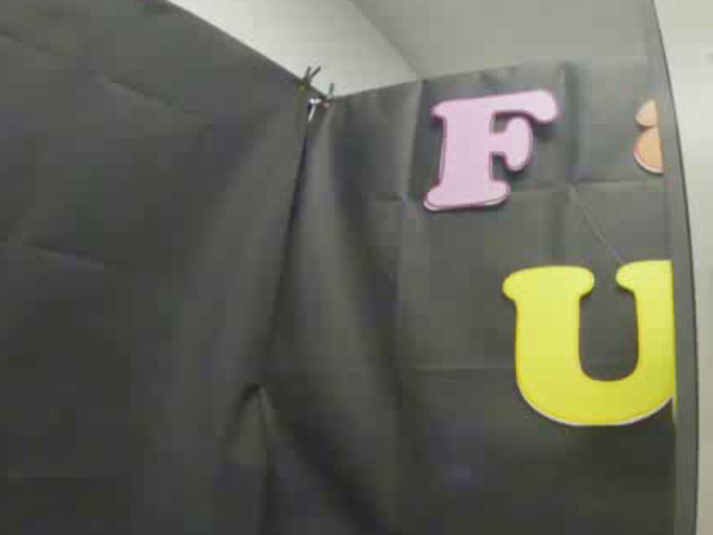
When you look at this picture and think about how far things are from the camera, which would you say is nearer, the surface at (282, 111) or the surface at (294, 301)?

surface at (294, 301)

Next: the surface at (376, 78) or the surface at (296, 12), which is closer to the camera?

surface at (296, 12)

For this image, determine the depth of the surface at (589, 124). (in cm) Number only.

106

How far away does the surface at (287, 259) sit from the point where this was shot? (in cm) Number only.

120

